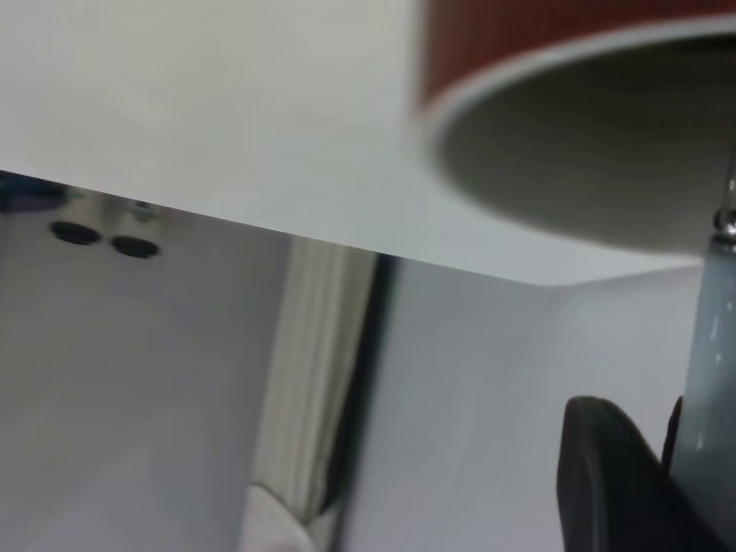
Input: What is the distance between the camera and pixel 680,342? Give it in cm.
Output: 50.5
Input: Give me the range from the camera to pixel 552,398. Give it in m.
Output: 0.648
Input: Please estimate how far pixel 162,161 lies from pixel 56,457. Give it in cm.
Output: 97.4
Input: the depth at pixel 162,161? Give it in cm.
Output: 46.8
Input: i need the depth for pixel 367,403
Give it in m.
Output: 1.179
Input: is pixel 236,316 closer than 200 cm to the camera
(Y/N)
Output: Y.
